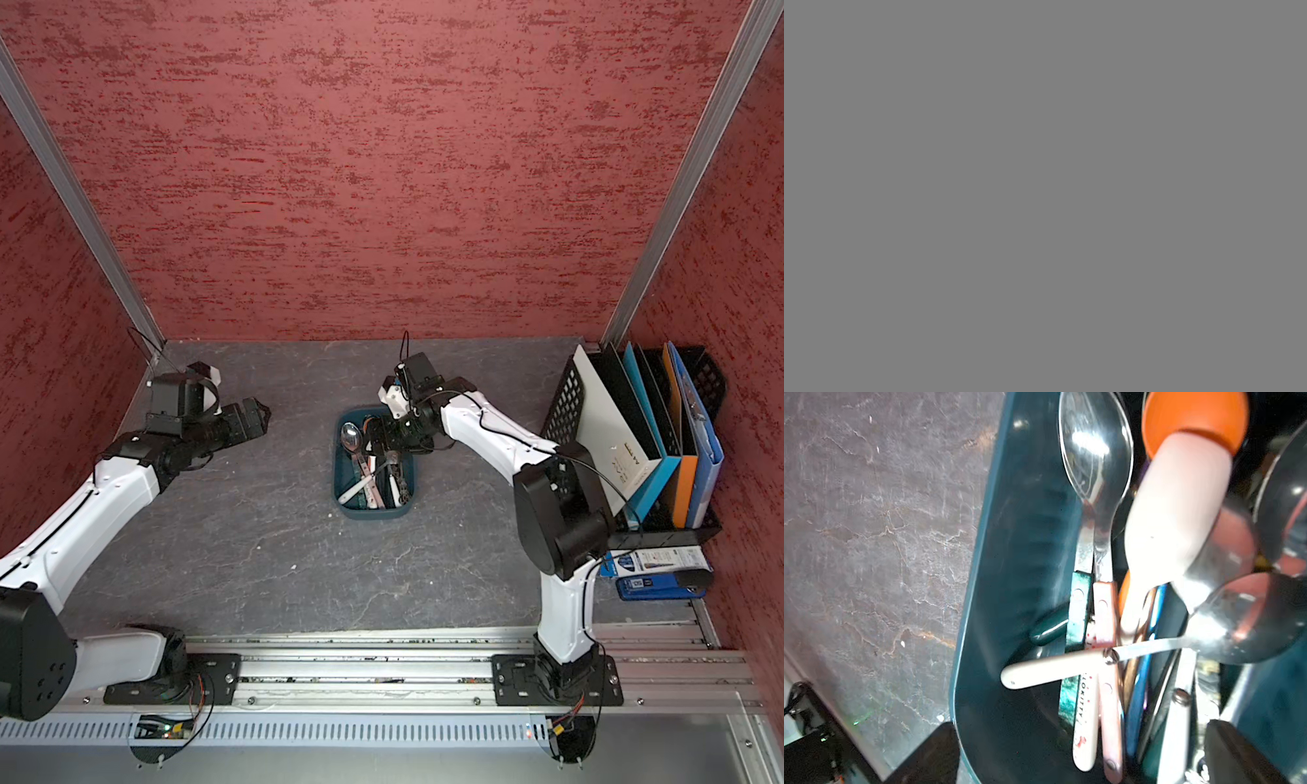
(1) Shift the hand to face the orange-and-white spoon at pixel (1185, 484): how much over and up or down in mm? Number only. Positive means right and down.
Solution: 42, -57
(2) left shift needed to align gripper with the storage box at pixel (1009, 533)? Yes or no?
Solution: Yes.
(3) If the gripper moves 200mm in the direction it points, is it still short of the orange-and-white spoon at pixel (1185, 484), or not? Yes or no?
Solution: No.
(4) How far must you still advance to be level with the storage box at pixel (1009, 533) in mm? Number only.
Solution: 104
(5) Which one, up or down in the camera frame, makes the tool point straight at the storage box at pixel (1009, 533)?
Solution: up
